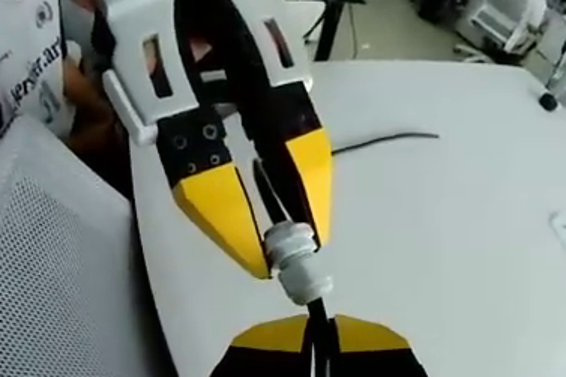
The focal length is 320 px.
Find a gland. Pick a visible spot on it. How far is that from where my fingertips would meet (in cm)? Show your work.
Where the fingertips would meet: at (320, 308), depth ≈ 12.5 cm
Gland: at (296, 254), depth ≈ 11.6 cm
Forward = object depth - fingertip depth = 11.6 - 12.5 = -0.9 cm
Right of the fingertips ≈ -1.0 cm
Down from the fingertips ≈ -2.7 cm
Total distance = √(forward² + right² + down²) = √((-0.9)² + (-1.0)² + (-2.7)²) = 3.0 cm
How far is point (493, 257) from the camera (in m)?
0.359
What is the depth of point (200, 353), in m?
0.225
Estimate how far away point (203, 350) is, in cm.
22.7
